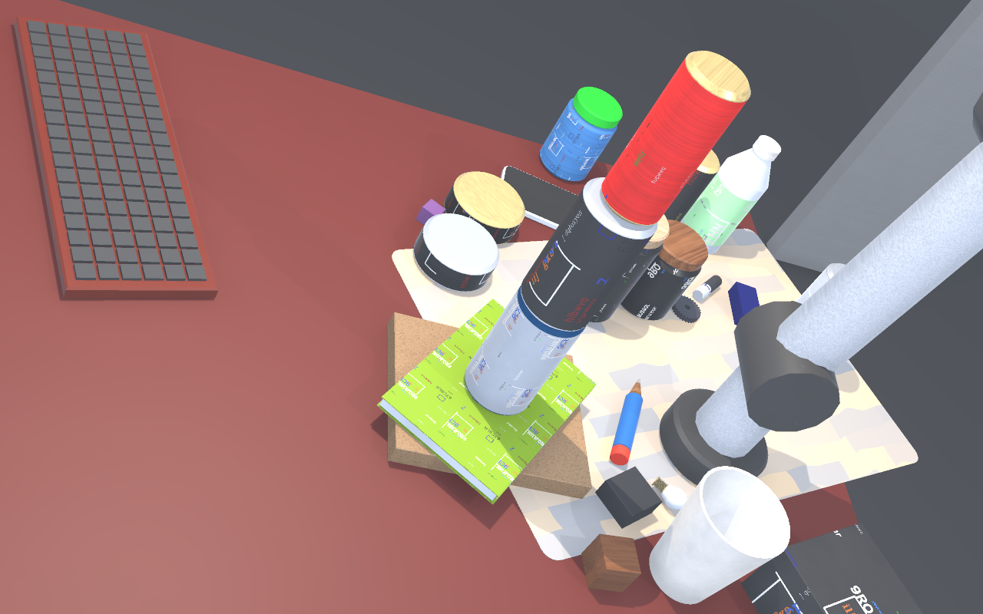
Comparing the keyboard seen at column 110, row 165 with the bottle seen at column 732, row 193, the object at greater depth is the bottle.
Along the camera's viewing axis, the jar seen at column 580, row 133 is 1.32 m out.
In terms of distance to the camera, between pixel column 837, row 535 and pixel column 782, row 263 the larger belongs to pixel column 782, row 263.
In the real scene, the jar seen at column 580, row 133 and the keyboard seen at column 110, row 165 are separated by 0.53 m, point to point.
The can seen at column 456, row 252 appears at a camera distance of 1.14 m.
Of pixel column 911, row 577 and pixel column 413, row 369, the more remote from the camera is pixel column 911, row 577.
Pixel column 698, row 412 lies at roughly 1.13 m from the camera.
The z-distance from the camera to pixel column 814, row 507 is 1.17 m.
